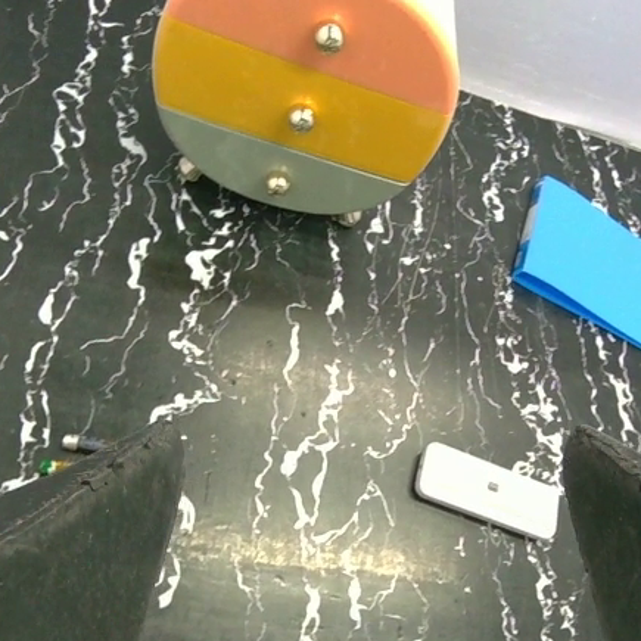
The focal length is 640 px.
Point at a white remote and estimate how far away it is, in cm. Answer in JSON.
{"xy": [469, 485], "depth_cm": 54.2}
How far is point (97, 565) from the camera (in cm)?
10.5
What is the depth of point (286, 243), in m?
0.606
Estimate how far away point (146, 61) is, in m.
0.642
